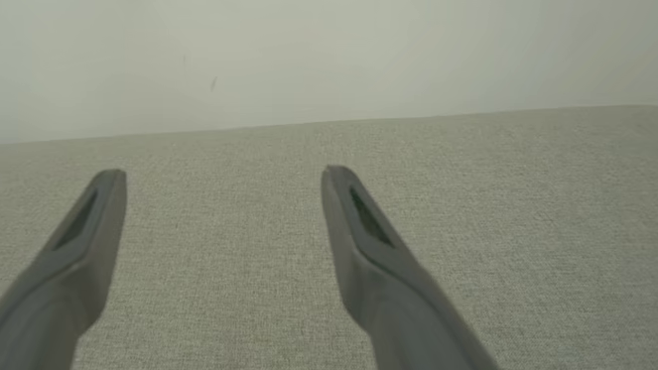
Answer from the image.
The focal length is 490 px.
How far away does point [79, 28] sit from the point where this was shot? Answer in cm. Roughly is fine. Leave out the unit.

55

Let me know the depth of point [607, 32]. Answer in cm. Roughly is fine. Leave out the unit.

60

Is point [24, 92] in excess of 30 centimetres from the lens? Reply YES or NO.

YES

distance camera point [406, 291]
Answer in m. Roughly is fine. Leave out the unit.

0.08

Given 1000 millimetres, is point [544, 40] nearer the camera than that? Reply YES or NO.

YES

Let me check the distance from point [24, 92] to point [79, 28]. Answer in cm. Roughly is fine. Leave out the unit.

13

